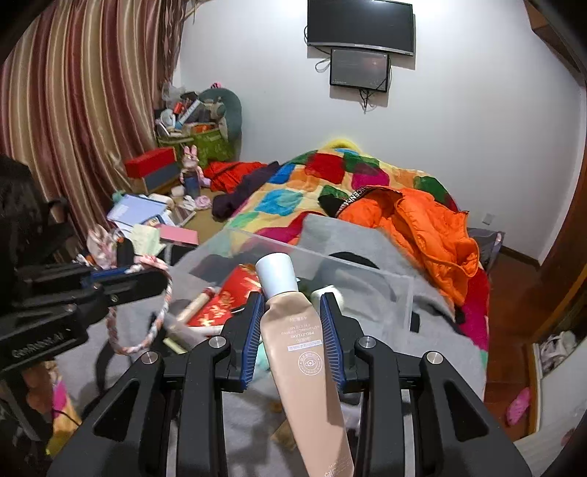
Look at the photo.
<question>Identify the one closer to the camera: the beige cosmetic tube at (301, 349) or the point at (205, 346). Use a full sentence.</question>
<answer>Of the beige cosmetic tube at (301, 349) and the point at (205, 346), nearest the camera position is the point at (205, 346).</answer>
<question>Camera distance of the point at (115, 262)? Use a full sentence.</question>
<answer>Seen from the camera, the point at (115, 262) lies at a depth of 65.7 centimeters.</answer>
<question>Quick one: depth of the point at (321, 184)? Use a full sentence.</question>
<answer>The point at (321, 184) lies at roughly 77.0 centimeters from the camera.</answer>
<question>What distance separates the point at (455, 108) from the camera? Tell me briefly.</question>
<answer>The depth of the point at (455, 108) is 102.5 centimeters.</answer>
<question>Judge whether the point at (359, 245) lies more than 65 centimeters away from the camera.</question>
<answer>nope</answer>
